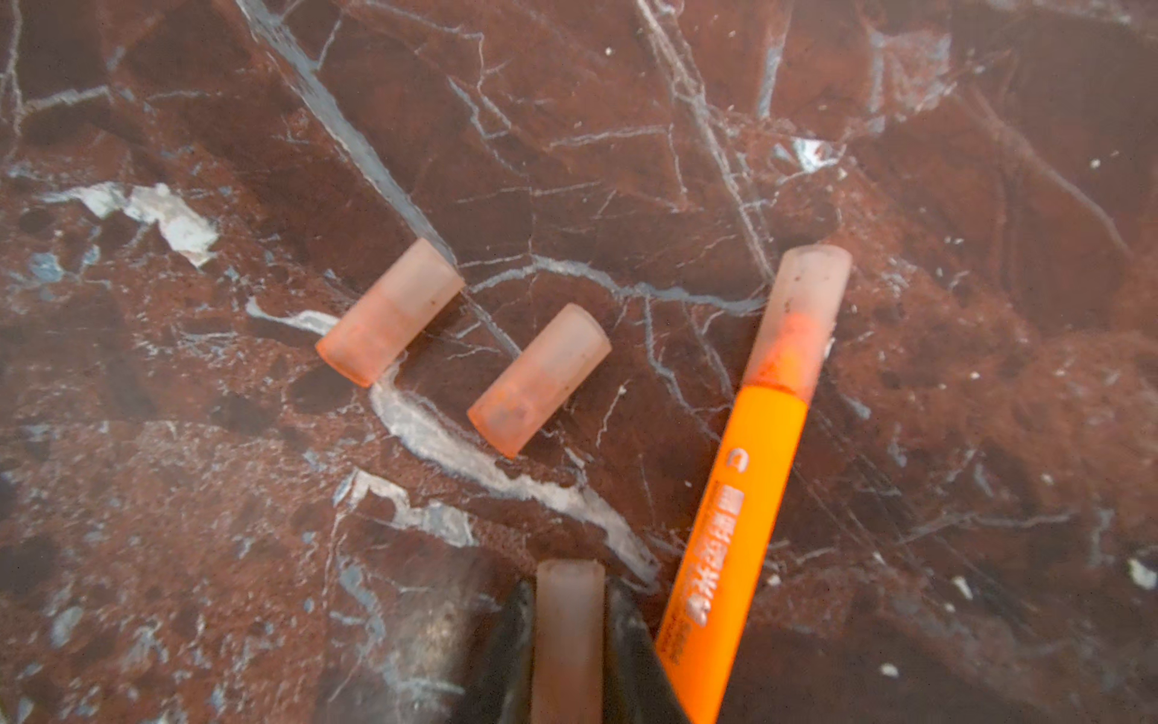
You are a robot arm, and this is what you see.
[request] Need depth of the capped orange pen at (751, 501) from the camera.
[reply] 8.8cm.
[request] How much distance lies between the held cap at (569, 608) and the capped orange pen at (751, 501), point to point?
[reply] 4.6cm.
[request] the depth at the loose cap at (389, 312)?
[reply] 9.7cm.
